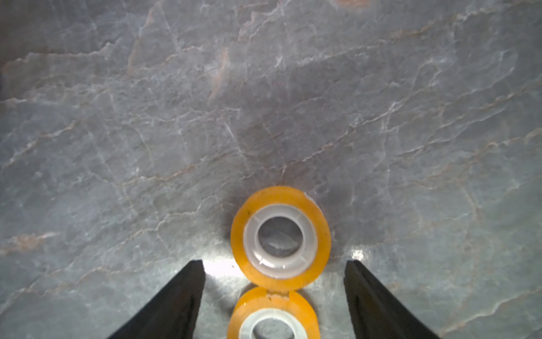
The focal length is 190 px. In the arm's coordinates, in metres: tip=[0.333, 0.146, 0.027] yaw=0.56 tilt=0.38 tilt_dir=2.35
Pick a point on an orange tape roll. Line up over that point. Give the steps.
Orange tape roll: at (283, 274)
Spot straight below the gripper: (275, 255)
Error right in the image ≈ 0.004 m
Error up in the image ≈ -0.008 m
Image right, in the arm's axes = (cos(yaw), sin(yaw)) = (cos(0.56), sin(0.56)) = (0.847, 0.531)
Image up, in the arm's axes = (-sin(yaw), cos(yaw)) = (-0.531, 0.847)
Move = error right × image right + error up × image up = 0.004 × (0.847, 0.531) + (-0.008) × (-0.531, 0.847) = (0.008, -0.005) m
New position = tip + move = (0.333, 0.146) + (0.008, -0.005) = (0.341, 0.141) m
Length of the move = √(0.008² + (-0.005)²) = 0.009 m
Lined up to begin with (within 0.02 m)? 0.009 < 0.02, so yes
